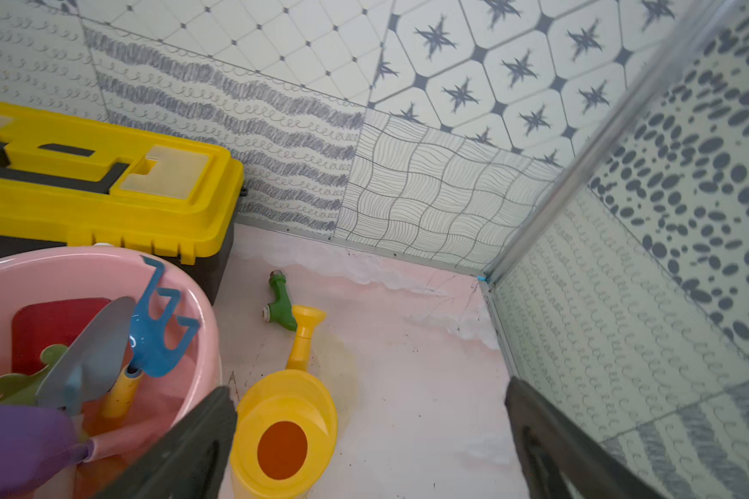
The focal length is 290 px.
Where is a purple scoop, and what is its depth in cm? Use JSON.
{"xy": [33, 451], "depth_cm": 20.5}
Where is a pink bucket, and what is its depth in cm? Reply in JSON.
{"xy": [82, 271], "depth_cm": 26.0}
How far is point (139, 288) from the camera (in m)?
0.278
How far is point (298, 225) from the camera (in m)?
0.626
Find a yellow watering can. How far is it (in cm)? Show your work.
Pixel: (286, 424)
Edges: (242, 398), (336, 412)
Size in the image = √((336 - 242)² + (412 - 398)²) = 95 px
Physical size ≈ 8.8 cm
Distance from the camera = focal length × physical size / size in the image = 290 × 8.8 / 95 = 26.9 cm
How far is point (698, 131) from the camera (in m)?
0.375
